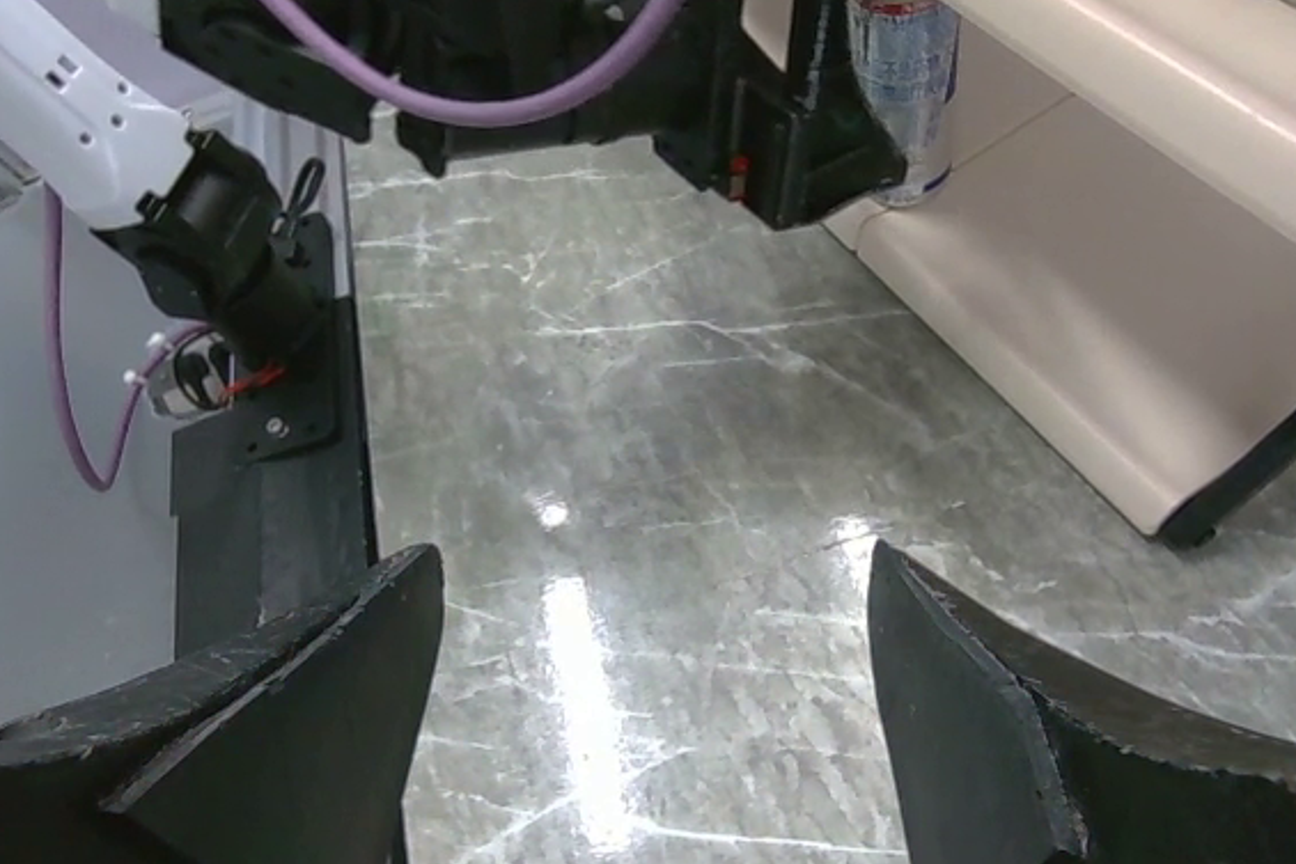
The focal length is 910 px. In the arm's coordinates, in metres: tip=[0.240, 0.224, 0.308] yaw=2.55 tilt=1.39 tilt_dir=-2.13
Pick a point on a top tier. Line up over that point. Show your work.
Top tier: pixel (1265, 95)
Where the gripper would land: (803, 819)
Gap right in the image ≈ 0.163 m
Gap up in the image ≈ 0.160 m
Image right, in the arm's axes = (cos(yaw), sin(yaw)) = (cos(2.55), sin(2.55)) = (-0.830, 0.558)
Image up, in the arm's axes = (-sin(yaw), cos(yaw)) = (-0.558, -0.830)
Move = gap right * image right + gap up * image up = 0.163 * (-0.830, 0.558) + 0.160 * (-0.558, -0.830) = (-0.225, -0.042) m
New position = tip + move = (0.240, 0.224) + (-0.225, -0.042) = (0.015, 0.182) m
Length of the move = sqrt((-0.225)^2 + (-0.042)^2) = 0.229 m
Lined up already (within 0.02 m)? 0.229 >= 0.02, so no
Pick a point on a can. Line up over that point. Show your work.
Can: pixel (902, 26)
Where the gripper would land: (803, 819)
Gap right in the image ≈ 0.080 m
Gap up in the image ≈ 0.325 m
Image right, in the arm's axes = (cos(yaw), sin(yaw)) = (cos(2.55), sin(2.55)) = (-0.830, 0.558)
Image up, in the arm's axes = (-sin(yaw), cos(yaw)) = (-0.558, -0.830)
Move = gap right * image right + gap up * image up = 0.080 * (-0.830, 0.558) + 0.325 * (-0.558, -0.830) = (-0.248, -0.225) m
New position = tip + move = (0.240, 0.224) + (-0.248, -0.225) = (-0.008, -0.001) m
Length of the move = sqrt((-0.248)^2 + (-0.225)^2) = 0.335 m
Lined up already (within 0.02 m)? 0.335 >= 0.02, so no
